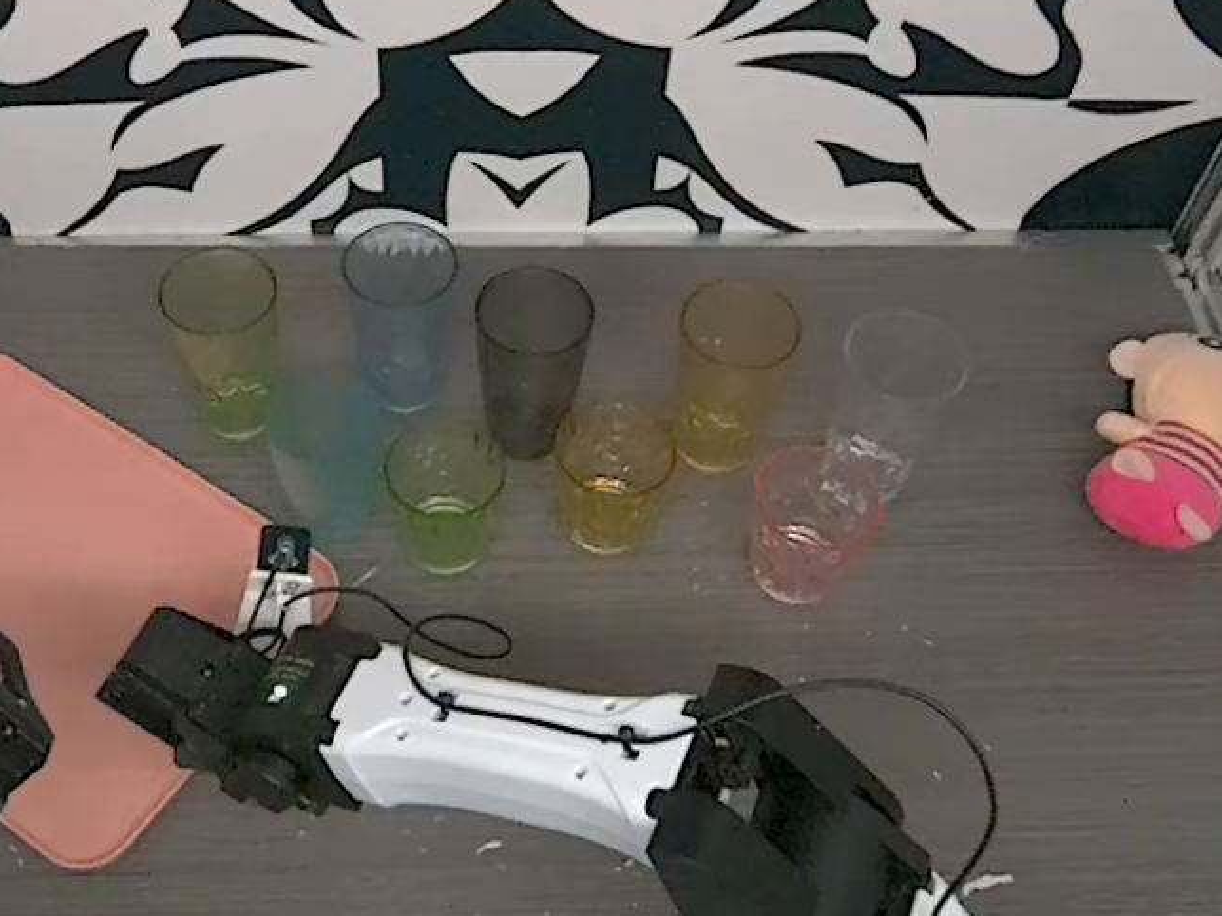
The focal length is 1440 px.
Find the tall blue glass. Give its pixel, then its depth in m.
(400, 274), 1.066 m
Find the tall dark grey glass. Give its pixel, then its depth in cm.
(534, 324), 102.2 cm
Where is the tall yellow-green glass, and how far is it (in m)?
(217, 301), 1.015 m
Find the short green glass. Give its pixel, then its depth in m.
(439, 474), 1.060 m
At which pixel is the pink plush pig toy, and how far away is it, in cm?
(1202, 426), 104.0 cm
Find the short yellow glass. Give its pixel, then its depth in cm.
(609, 457), 104.9 cm
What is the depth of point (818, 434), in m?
1.066
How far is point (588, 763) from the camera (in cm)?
60.8
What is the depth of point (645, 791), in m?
0.585
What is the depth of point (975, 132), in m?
1.209
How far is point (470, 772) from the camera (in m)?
0.639
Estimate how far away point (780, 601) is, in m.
1.024
